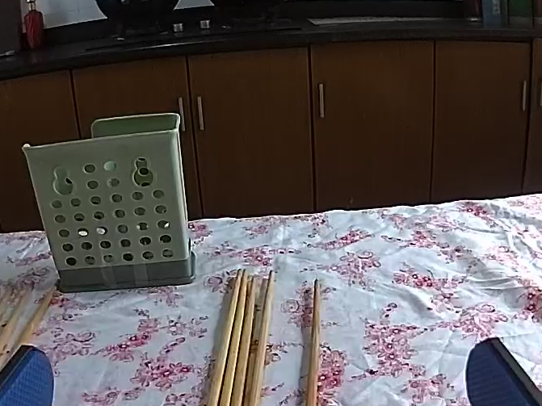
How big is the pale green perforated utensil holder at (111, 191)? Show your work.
True span: about 15.3 cm
Opposite edges: (100, 119), (116, 287)
Span in the image = sqrt((116 - 100)^2 + (287 - 119)^2) = 169 px
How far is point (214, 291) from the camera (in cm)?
42.9
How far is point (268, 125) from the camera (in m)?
1.56
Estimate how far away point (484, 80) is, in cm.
152.7
